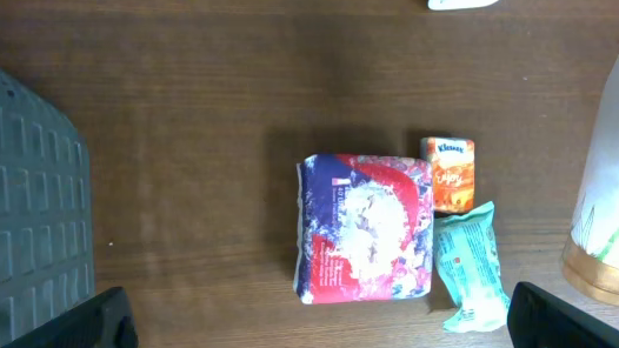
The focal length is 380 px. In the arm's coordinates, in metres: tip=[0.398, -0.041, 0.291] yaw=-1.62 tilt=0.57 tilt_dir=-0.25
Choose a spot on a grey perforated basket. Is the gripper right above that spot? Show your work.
Grey perforated basket: pixel (20, 272)
Spot straight below the gripper: (285, 234)
Error right in the picture ≈ -0.167 m
Error up in the picture ≈ -0.015 m
Picture right, in the arm's axes = (cos(yaw), sin(yaw)) = (cos(-1.62), sin(-1.62)) = (-0.049, -0.999)
Picture up, in the arm's axes = (-sin(yaw), cos(yaw)) = (0.999, -0.049)
Move = error right × picture right + error up × picture up = -0.167 × (-0.049, -0.999) + (-0.015) × (0.999, -0.049) = (-0.007, 0.168) m
Target = tip + move = (0.398, -0.041) + (-0.007, 0.168) = (0.391, 0.127) m
Length of the move = √((-0.007)² + 0.168²) = 0.168 m
Lined up (within 0.02 m)? 0.168 ≥ 0.02, so no
